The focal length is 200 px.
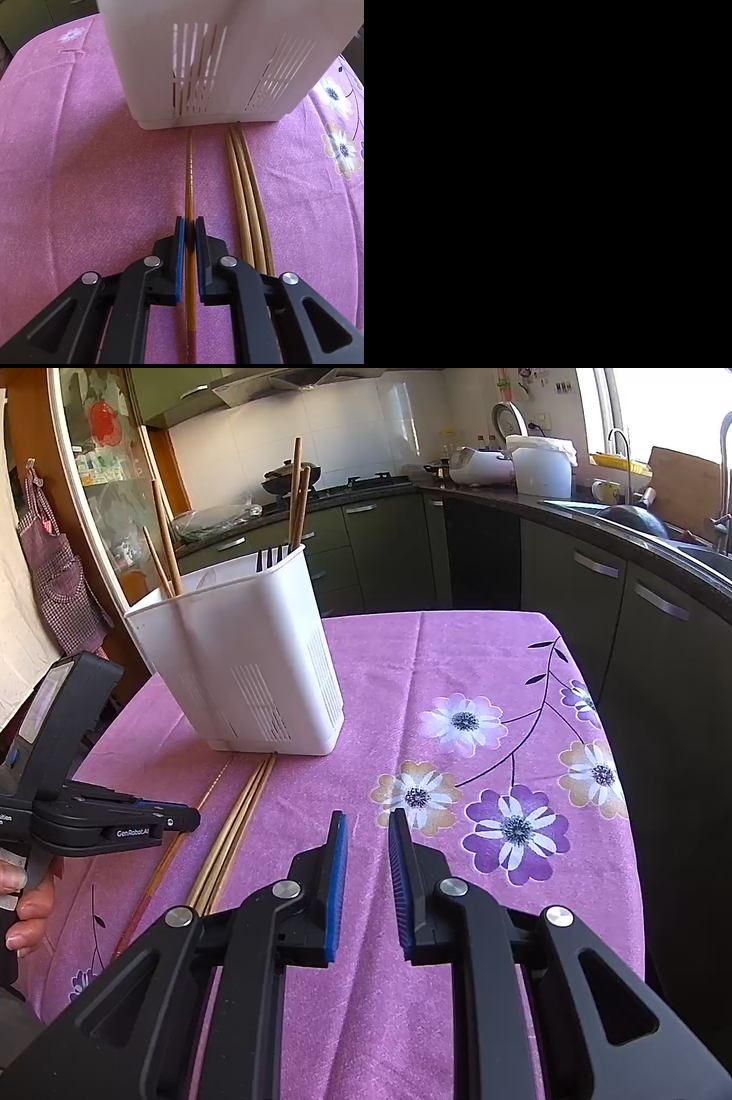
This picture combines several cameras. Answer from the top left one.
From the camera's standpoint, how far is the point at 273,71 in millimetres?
93

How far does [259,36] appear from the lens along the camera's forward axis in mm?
69

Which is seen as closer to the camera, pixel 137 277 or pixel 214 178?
pixel 137 277

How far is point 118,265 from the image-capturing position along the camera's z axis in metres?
0.12

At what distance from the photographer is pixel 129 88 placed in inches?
3.96

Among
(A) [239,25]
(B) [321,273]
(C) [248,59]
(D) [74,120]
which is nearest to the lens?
(A) [239,25]

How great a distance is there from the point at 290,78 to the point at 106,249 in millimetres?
169

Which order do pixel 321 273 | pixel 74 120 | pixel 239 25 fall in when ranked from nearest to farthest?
pixel 239 25, pixel 321 273, pixel 74 120

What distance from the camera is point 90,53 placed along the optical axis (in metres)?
0.18

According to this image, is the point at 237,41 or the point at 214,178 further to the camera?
the point at 214,178

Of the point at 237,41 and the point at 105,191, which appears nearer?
the point at 237,41

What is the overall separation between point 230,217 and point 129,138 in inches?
3.84

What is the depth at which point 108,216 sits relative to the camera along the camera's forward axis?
0.13m

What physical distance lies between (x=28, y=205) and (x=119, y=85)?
13.8 cm

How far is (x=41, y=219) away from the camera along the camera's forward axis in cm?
13.0

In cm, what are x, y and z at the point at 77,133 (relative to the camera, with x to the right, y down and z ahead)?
(-9.1, -4.1, 15.1)

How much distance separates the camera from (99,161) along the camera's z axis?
14.5 centimetres

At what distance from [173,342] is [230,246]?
8.6 cm

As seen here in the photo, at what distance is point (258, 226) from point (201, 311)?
0.241ft

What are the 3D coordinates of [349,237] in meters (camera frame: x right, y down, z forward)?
(0.157, 0.055, 0.132)

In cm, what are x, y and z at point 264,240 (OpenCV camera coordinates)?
(5.9, 4.2, 12.9)

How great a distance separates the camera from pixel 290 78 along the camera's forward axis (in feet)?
0.33

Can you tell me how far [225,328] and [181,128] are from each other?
15.9 centimetres
